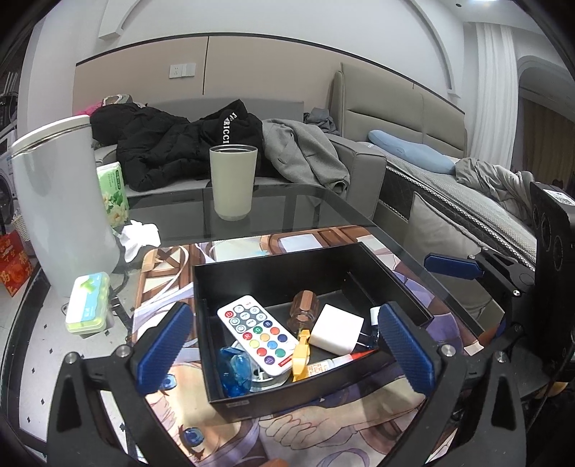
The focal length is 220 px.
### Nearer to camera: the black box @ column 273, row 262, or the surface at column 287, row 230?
the black box @ column 273, row 262

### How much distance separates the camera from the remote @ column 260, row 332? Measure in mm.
178 mm

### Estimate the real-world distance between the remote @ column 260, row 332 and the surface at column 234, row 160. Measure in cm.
26.7 cm

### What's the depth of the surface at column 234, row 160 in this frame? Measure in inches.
13.2 in

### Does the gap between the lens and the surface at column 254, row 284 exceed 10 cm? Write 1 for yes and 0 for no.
1

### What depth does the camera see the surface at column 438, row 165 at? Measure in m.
1.183 m

